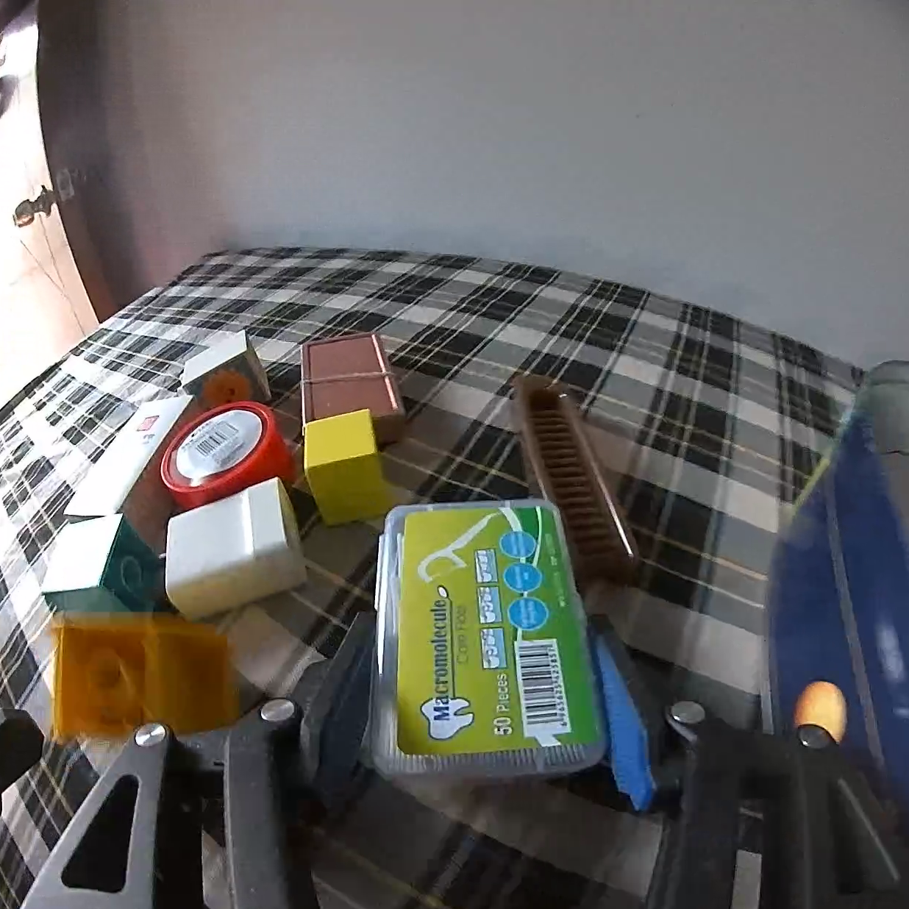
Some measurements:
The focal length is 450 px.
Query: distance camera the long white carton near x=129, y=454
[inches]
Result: 6.1
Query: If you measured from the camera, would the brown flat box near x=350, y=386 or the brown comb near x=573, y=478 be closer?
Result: brown comb
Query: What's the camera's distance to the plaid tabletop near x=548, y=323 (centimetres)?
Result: 25.7
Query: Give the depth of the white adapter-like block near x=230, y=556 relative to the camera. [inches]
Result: 5.0
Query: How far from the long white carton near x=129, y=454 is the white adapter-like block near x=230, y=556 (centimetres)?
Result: 8.9
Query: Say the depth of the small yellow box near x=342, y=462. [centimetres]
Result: 14.1
